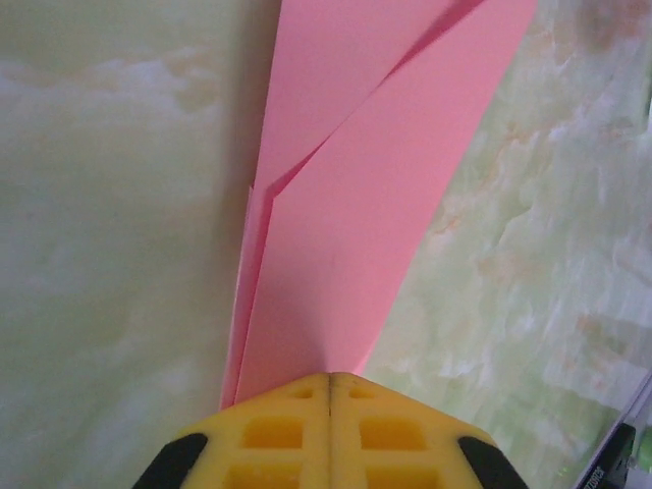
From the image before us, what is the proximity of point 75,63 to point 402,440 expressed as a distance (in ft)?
0.258

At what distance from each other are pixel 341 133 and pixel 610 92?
0.582 ft

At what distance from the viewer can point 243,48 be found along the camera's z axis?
0.068 metres

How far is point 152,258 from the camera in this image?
65 millimetres

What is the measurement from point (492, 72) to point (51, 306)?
4.81 inches

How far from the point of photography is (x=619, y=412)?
1.173ft

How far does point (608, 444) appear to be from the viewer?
33.6 cm

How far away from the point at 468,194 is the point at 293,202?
67mm

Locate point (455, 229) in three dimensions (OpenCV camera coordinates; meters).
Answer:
(0.040, -0.004, 0.122)

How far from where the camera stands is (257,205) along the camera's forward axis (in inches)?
2.95

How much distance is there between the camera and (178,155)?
0.065 metres

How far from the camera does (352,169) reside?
88 mm

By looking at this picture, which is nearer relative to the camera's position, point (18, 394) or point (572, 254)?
point (18, 394)

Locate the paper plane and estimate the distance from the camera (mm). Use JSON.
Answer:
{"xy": [358, 203], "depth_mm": 91}

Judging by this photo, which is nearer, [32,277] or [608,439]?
[32,277]

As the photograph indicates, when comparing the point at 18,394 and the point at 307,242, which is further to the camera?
the point at 307,242

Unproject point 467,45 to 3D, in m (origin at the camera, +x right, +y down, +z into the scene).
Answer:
(0.038, -0.053, 0.106)

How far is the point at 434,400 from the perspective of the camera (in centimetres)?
13.3
